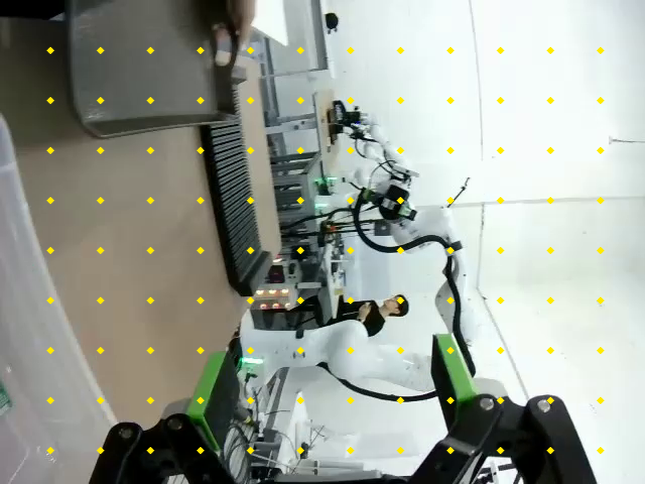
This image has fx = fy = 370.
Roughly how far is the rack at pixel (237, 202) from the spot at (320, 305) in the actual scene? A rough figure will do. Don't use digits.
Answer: Two hundred forty-nine centimetres.
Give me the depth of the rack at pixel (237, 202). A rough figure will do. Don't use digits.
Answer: Seventy-seven centimetres.
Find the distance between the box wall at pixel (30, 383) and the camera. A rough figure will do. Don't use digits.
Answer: Twenty-three centimetres.
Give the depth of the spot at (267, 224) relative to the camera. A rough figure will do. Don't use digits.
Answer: One hundred two centimetres.
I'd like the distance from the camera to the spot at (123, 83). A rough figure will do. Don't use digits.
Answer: Thirty-three centimetres.
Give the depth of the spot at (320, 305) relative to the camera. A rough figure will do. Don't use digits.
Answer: Three hundred eighteen centimetres.
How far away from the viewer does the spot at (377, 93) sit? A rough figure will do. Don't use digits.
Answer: Four hundred two centimetres.
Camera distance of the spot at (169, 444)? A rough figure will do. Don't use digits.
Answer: Nine centimetres.
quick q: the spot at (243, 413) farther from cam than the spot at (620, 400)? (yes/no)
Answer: No.
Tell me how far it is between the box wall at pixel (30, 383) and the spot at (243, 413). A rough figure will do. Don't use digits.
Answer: Eighty-seven centimetres.
